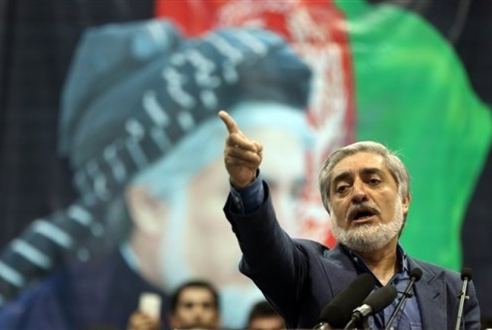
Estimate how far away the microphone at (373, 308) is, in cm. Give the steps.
Opposite edges: (344, 328), (395, 287)
Real span across the view ≈ 14.6 cm
Span in pixels = √((395 - 344)² + (328 - 287)²) = 65 px
Focal length ≈ 2010 px
Distance = focal length × real span / span in pixels = 2010 × 14.6 / 65 = 451.5 cm
